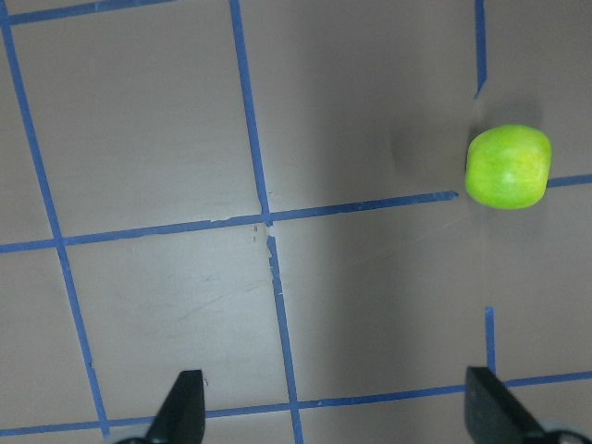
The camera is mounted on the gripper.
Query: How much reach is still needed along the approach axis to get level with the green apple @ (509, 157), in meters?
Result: 0.243 m
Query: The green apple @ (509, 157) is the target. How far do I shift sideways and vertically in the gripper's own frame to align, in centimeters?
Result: right 17.7 cm and up 9.1 cm
